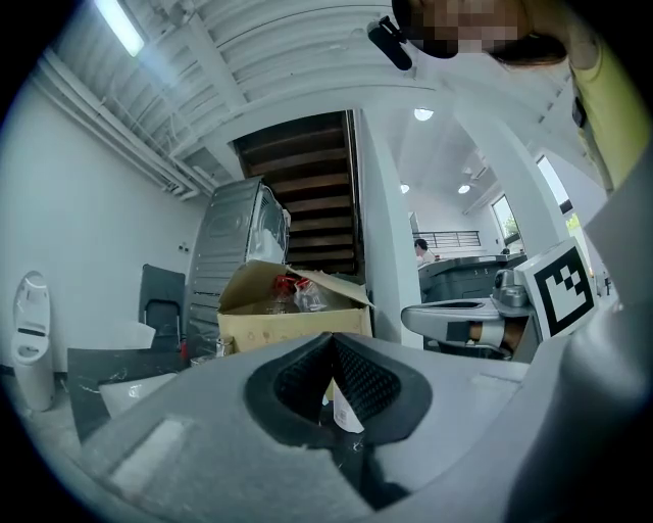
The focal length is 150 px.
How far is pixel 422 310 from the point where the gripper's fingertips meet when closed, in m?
0.10

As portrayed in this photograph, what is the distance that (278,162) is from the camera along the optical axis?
4.987ft

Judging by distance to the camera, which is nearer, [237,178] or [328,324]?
[328,324]

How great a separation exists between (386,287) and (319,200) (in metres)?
1.35

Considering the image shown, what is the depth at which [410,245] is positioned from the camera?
2.091ft

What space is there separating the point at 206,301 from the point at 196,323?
17.8 centimetres

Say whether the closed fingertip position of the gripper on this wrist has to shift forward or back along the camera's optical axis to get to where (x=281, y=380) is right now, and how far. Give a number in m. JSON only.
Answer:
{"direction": "back", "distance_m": 0.051}

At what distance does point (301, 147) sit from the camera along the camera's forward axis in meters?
1.41

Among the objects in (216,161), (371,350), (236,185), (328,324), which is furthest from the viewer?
(216,161)

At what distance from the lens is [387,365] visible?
0.06 meters

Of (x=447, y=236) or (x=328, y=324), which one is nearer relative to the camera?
(x=328, y=324)

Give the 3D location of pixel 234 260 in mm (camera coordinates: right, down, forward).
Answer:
(-556, 10, 826)

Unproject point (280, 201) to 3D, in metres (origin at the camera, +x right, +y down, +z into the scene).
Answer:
(-0.419, -0.498, 1.255)

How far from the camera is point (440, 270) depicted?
691 mm

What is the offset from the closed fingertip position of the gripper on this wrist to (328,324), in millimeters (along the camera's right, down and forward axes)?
(-9, 116, 272)

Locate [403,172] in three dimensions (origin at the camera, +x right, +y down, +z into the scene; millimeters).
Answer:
(2717, -3164, 4840)

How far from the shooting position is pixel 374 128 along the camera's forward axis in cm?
87.4

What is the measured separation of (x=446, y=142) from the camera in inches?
134.96

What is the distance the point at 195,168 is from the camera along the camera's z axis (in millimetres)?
1339

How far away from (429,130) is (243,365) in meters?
5.80

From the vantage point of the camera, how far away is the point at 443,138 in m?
3.33

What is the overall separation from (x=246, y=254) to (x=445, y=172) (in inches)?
271.83

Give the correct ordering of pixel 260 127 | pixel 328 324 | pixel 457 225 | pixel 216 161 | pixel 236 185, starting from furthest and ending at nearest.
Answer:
pixel 457 225, pixel 216 161, pixel 260 127, pixel 236 185, pixel 328 324

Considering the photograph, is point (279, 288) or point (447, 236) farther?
point (447, 236)

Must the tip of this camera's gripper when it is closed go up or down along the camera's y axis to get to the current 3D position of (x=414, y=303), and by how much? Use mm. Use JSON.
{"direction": "down", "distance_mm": 130}

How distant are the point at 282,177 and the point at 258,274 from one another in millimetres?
1466
